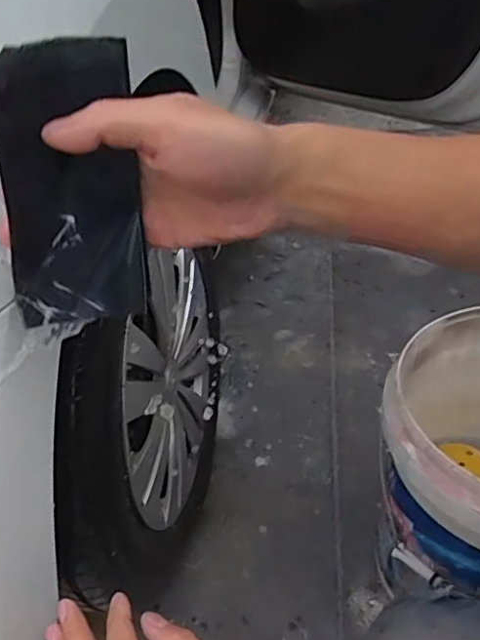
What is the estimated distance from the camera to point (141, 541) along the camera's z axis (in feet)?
2.11

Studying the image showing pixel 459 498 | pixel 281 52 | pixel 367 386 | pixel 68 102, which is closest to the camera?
pixel 68 102

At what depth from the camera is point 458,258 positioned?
0.36m

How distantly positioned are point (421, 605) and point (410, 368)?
316 millimetres

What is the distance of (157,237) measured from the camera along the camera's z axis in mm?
342

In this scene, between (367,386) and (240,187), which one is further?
(367,386)

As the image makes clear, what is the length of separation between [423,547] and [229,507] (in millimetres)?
373

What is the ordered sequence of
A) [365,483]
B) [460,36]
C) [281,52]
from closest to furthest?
[365,483], [460,36], [281,52]

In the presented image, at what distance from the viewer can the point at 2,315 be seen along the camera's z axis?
314mm

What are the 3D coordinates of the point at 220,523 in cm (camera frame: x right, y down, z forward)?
(-3.1, 33.3, 92.3)

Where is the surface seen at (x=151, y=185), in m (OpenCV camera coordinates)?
(-0.048, -0.072, 0.323)

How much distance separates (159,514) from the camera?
73.5 cm

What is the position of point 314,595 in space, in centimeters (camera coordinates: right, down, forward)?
(10.9, 40.2, 82.2)

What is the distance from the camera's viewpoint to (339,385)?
44.72 inches

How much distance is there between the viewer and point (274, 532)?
0.91m

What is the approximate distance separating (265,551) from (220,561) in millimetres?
74

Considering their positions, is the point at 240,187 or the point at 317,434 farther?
the point at 317,434

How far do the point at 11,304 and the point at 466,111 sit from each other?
3.584 ft

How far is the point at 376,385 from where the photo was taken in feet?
3.80

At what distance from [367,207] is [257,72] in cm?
136.0

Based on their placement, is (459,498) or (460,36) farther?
(460,36)

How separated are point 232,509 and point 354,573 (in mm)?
217

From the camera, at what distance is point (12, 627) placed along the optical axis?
0.38 metres
